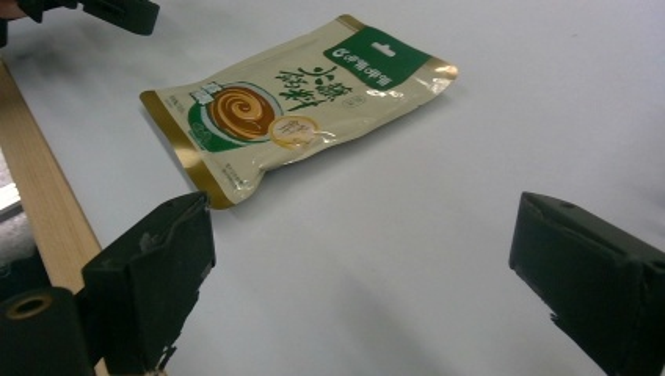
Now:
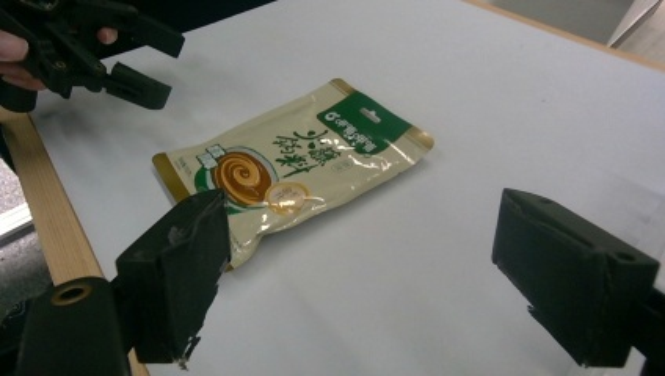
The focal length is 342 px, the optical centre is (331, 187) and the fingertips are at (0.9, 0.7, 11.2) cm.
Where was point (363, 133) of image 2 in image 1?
[376, 67]
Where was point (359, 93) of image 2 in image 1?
[371, 28]
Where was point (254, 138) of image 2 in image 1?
[255, 74]
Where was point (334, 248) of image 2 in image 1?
[348, 186]
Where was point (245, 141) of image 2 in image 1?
[245, 77]
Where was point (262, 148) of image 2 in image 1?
[264, 82]
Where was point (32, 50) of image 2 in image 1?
out of view
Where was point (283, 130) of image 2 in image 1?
[286, 66]
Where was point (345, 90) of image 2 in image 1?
[354, 26]
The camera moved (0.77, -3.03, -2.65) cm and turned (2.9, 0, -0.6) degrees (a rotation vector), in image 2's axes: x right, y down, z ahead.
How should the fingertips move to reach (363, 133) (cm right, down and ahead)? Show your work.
In image 1: (376, 67)
Lens distortion: small
Without the rotation = (376, 67) rotated by (-2.9, 0, 0.6) degrees = (376, 87)
Disparity in y = 87 - 133 = -46 px
Pixels from centre = 87 - 187 = -100 px
Depth = (focal length * move down - pixels from centre * move ahead) / disparity = (342 * (-3.03) - (-100) * (-2.65)) / (-46) = (-1036.26 - 265) / (-46) = -1301.26 / (-46) = 28.3 cm
Right of the camera = (x - centre x) * depth / focal length = (363 - 331) * 28.3 / 342 = 2.6 cm
Down from the camera = (y - centre y) * depth / focal length = (133 - 187) * 28.3 / 342 = -4.5 cm
From the fingertips = (right, down, depth) - fingertips = (2.6, -4.5, 28.3) - (0.9, 0.7, 11.2) = (1.7, -5.2, 17.1) cm
If I closed now, would that point be between the fingertips? no
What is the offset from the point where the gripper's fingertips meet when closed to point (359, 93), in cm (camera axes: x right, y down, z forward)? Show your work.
In image 1: (371, 28)
Lens distortion: small
Without the rotation = (371, 28) rotated by (-2.9, 0, 0.6) degrees = (372, 49)
Disparity in y = 49 - 93 = -44 px
Pixels from centre = 49 - 187 = -138 px
Depth = (focal length * move down - pixels from centre * move ahead) / disparity = (342 * (-3.03) - (-138) * (-2.65)) / (-44) = (-1036.26 - 365.7) / (-44) = -1401.96 / (-44) = 31.9 cm
Right of the camera = (x - centre x) * depth / focal length = (359 - 331) * 31.9 / 342 = 2.6 cm
Down from the camera = (y - centre y) * depth / focal length = (93 - 187) * 31.9 / 342 = -8.8 cm
From the fingertips = (right, down, depth) - fingertips = (2.6, -8.8, 31.9) - (0.9, 0.7, 11.2) = (1.7, -9.5, 20.7) cm
If I closed now, would that point be between the fingertips? no
